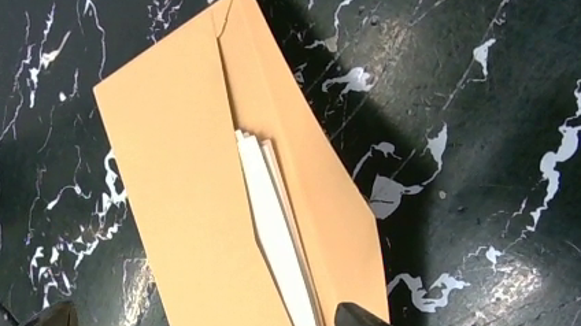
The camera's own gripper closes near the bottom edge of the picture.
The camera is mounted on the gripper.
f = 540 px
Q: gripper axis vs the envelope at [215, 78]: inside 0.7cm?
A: no
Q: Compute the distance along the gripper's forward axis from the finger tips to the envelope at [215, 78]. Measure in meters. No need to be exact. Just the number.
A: 0.14
